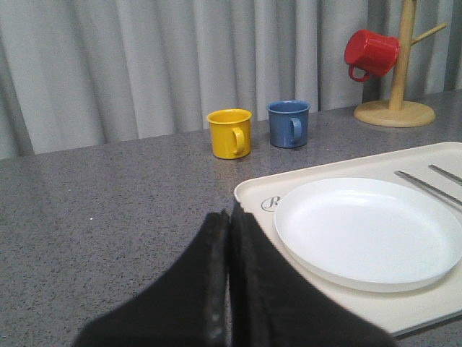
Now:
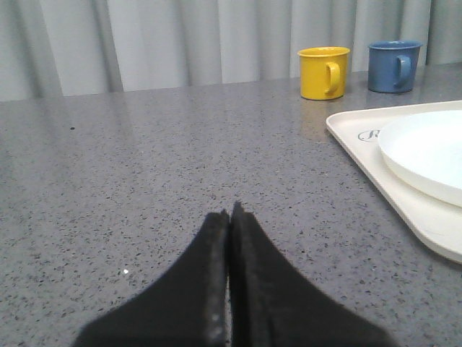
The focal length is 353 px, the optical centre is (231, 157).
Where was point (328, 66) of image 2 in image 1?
[233, 132]
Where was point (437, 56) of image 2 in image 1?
[327, 101]
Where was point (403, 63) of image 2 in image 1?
[296, 126]
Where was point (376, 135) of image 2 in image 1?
[276, 203]
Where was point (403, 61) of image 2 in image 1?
[295, 124]
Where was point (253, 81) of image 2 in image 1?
[169, 134]
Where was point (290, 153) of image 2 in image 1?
hidden
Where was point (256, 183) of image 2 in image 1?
hidden
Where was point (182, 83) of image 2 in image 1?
[97, 141]
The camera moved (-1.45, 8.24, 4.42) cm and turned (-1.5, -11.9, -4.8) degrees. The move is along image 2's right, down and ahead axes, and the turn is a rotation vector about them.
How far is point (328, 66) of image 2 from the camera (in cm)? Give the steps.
In image 1: (233, 132)
Lens distortion: small
Corrected for the turn = (233, 132) rotated by (1.5, 11.9, 4.8) degrees = (310, 125)
Disparity in y = 125 - 66 = 59 px
Pixels from centre = 125 - 157 = -32 px
Depth = (focal length * move down - pixels from centre * move ahead) / disparity = (353 * 8.24 - (-32) * 4.42) / 59 = (2908.72 - (-141.44)) / 59 = 3050.16 / 59 = 51.7 cm
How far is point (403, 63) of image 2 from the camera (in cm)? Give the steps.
In image 1: (296, 126)
Lens distortion: small
Corrected for the turn = (296, 126) rotated by (1.5, 11.9, 4.8) degrees = (379, 123)
Disparity in y = 123 - 63 = 60 px
Pixels from centre = 123 - 157 = -34 px
Depth = (focal length * move down - pixels from centre * move ahead) / disparity = (353 * 8.24 - (-34) * 4.42) / 60 = (2908.72 - (-150.28)) / 60 = 3059 / 60 = 51.0 cm
